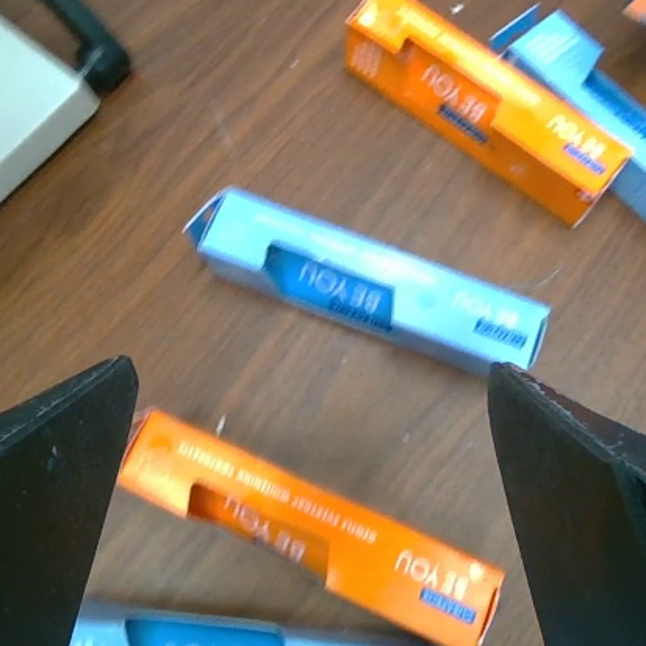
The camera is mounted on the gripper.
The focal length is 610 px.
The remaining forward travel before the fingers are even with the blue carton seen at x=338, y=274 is 10.7 centimeters.
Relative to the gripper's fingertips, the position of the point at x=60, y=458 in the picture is lower.
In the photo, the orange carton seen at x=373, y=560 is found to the right of the gripper.
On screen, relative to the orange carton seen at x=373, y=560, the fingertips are higher.
